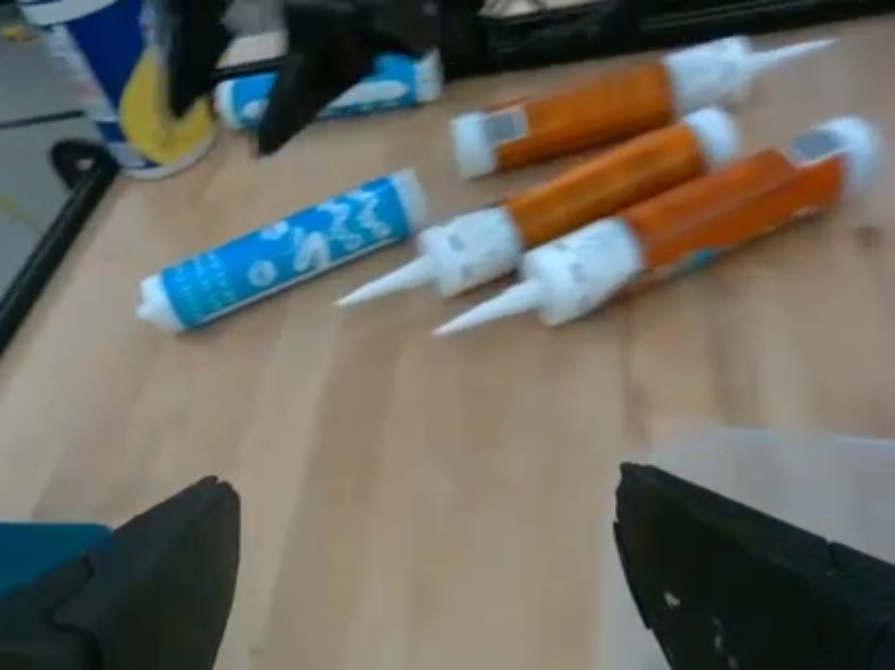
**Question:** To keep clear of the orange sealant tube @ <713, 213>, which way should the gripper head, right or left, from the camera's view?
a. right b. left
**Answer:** b

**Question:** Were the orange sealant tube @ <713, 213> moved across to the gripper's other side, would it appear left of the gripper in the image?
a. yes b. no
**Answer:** a

